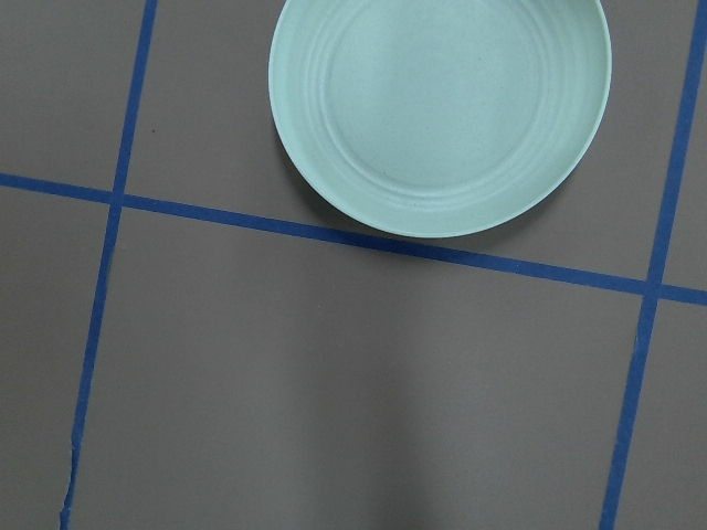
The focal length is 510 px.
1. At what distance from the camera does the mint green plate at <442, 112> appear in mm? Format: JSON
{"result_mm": 368}
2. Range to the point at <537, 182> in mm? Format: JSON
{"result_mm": 342}
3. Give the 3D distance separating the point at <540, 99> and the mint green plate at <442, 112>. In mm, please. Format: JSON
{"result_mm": 68}
